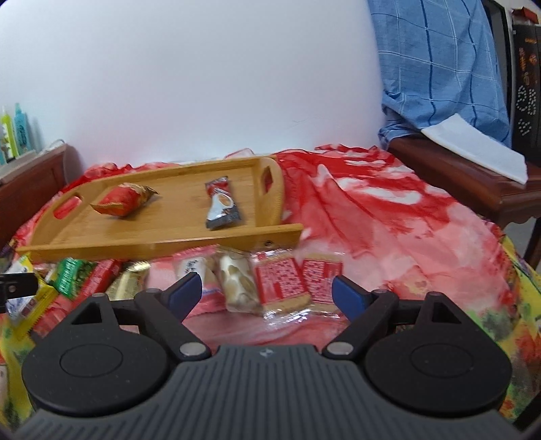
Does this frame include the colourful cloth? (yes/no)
Yes
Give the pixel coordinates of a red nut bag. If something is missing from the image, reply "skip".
(x=123, y=202)
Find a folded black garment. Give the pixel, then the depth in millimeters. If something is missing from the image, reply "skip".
skip
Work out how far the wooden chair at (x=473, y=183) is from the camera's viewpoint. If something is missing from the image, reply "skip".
324 millimetres
